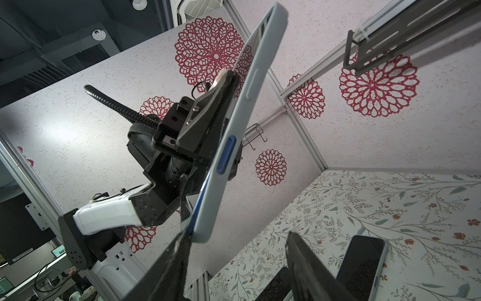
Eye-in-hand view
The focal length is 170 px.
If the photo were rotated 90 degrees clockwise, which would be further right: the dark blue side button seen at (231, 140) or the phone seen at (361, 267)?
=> The dark blue side button
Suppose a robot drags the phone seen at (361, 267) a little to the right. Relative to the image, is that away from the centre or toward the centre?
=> Away from the centre
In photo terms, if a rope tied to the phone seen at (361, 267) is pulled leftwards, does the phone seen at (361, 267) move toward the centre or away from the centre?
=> Toward the centre
